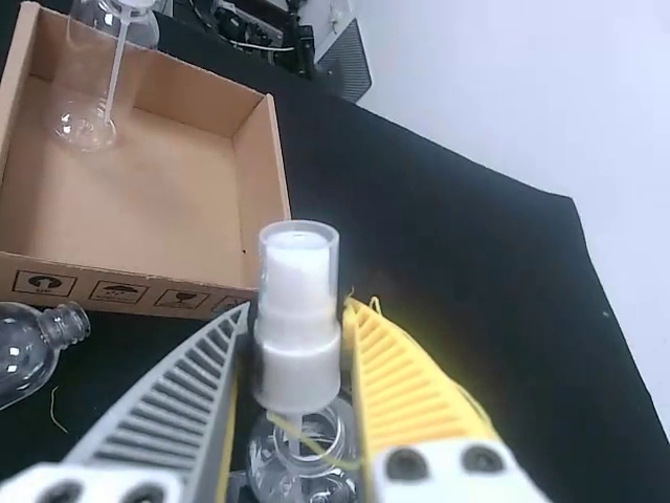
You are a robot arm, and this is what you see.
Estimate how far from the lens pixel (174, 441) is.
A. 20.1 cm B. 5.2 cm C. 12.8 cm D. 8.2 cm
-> D
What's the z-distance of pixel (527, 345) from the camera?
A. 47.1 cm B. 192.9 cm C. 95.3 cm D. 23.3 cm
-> A
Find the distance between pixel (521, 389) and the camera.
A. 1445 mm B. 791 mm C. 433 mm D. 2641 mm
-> C
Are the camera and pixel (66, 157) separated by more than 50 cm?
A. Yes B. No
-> B
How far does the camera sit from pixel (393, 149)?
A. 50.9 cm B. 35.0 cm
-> A
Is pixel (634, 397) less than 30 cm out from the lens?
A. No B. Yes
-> A
